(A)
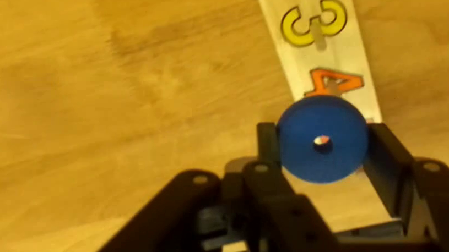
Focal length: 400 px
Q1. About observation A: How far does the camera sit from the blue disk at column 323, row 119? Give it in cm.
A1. 16

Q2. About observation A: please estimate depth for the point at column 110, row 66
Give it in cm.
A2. 29

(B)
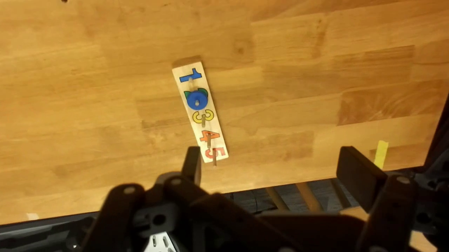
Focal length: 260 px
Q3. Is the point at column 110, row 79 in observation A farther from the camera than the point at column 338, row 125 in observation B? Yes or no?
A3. No.

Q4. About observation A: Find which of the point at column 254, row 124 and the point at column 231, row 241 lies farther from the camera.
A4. point at column 254, row 124

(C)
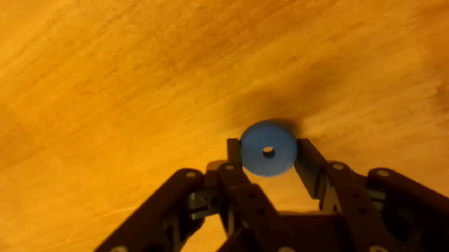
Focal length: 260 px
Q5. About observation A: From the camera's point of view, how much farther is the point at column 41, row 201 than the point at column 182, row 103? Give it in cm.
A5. 6

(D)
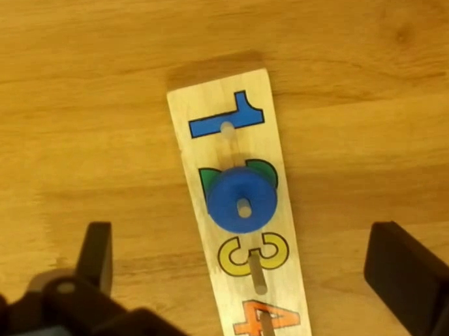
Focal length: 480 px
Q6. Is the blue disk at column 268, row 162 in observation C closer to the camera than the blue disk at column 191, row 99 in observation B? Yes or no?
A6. Yes.

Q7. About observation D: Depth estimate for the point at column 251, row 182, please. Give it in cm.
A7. 26

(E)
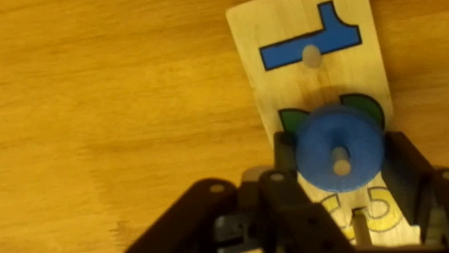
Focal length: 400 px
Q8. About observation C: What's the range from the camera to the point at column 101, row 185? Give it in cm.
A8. 23

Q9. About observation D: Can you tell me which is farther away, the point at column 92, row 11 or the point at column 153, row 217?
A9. point at column 153, row 217

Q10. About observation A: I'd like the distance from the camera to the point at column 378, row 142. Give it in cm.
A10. 15

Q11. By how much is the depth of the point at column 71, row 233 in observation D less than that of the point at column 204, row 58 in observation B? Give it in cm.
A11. 17

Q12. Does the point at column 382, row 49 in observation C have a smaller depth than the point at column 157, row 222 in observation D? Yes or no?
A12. Yes.

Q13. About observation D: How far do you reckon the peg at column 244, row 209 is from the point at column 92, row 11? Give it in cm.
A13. 13

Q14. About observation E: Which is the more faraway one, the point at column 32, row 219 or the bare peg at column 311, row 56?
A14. point at column 32, row 219

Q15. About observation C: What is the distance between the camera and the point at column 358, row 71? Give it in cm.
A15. 15

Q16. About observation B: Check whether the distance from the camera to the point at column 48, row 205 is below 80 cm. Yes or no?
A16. Yes.

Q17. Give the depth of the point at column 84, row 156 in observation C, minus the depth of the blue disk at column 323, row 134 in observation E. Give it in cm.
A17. 7

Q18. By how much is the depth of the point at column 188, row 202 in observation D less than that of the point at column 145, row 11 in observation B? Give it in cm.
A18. 13

